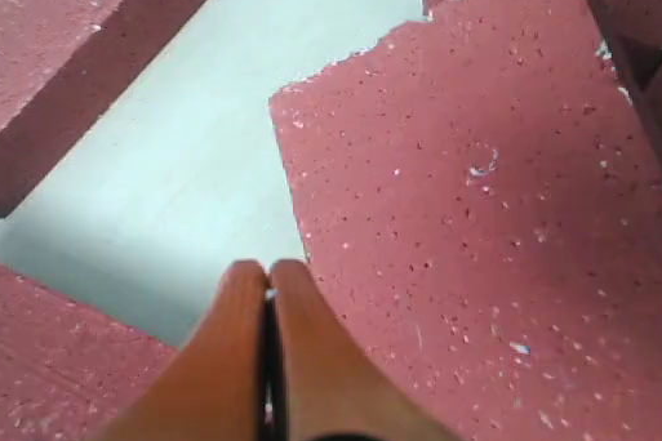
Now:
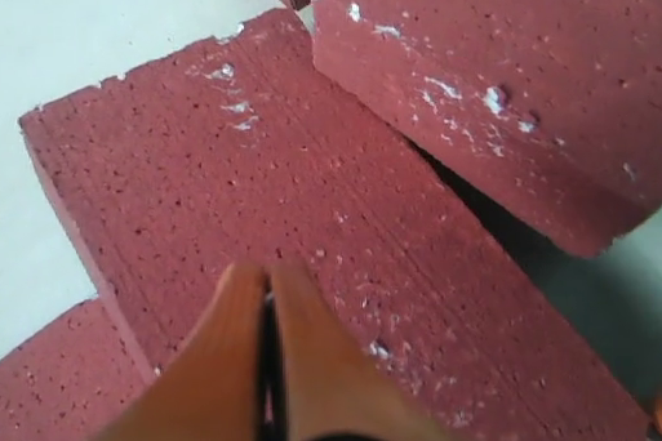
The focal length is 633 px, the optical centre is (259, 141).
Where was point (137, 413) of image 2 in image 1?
on the gripper
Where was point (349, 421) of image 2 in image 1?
on the gripper
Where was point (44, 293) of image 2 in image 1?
out of view
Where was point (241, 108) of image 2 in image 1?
out of view
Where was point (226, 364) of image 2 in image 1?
on the gripper
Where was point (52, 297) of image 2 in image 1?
out of view
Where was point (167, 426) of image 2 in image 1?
on the gripper
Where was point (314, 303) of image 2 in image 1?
on the gripper
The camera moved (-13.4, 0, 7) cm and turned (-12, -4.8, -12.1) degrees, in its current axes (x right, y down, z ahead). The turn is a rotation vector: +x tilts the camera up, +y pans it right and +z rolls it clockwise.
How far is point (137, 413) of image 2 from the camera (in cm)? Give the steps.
Match in image 1: it moves with the camera, so can't triangulate
Estimated depth ≈ 7.0 cm
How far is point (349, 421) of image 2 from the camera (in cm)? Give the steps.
Match in image 1: it moves with the camera, so can't triangulate
Estimated depth ≈ 6.8 cm
